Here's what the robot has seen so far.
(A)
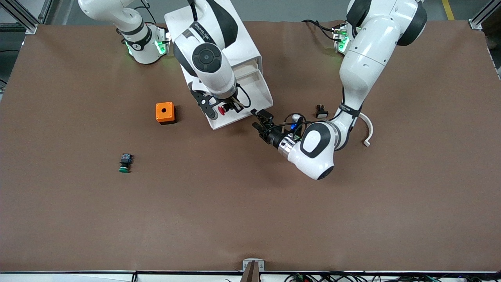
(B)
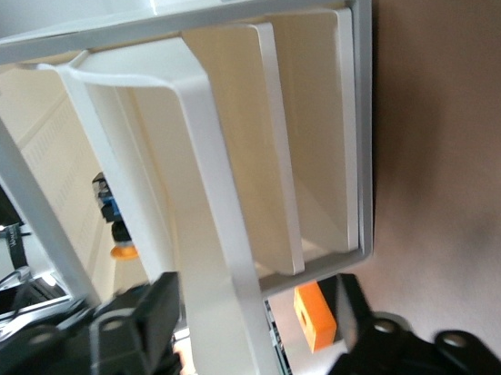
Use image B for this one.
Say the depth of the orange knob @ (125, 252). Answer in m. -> 0.325 meters
